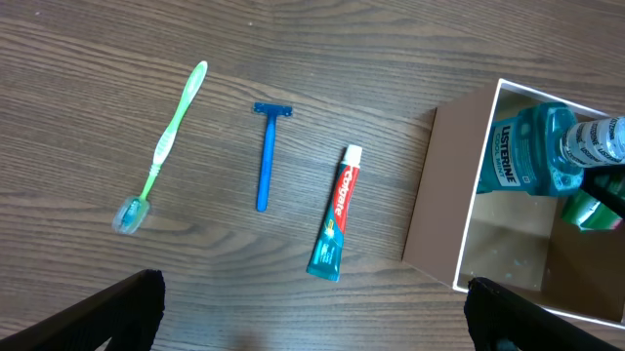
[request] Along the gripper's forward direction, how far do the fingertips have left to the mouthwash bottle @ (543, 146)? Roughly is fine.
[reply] 0.16 m.
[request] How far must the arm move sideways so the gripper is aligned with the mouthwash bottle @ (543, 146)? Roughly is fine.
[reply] 0.18 m right.
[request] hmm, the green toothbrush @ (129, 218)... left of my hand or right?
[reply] Left.
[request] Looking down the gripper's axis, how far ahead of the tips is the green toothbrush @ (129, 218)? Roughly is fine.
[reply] 0.18 m.
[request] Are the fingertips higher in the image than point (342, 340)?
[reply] Yes.
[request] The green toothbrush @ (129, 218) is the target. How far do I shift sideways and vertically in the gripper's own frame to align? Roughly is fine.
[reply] 0.17 m left, 0.10 m down.
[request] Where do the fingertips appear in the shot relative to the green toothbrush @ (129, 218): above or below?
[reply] Below.
